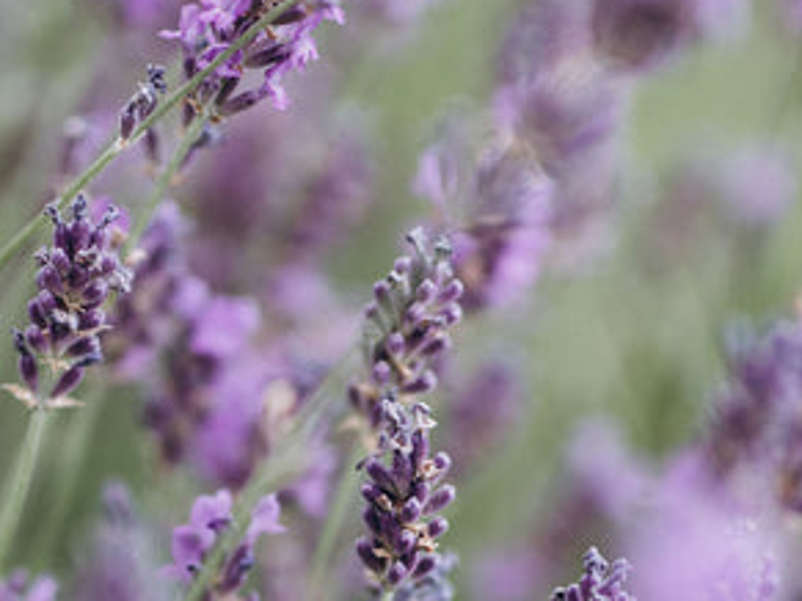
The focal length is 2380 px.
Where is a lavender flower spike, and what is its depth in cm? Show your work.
Position in the image: (70, 304)
Opposite edges: (42, 401), (108, 208)
Apparent size = sqrt((108 - 42)**2 + (401 - 208)**2) = 204 px
Real size ~ 2.8 cm
Distance from the camera = focal length * real size / apparent size = 2380 * 2.8 / 204 = 32.7 cm
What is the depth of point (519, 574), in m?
0.56
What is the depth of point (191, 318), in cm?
39.7
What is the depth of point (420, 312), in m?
0.33
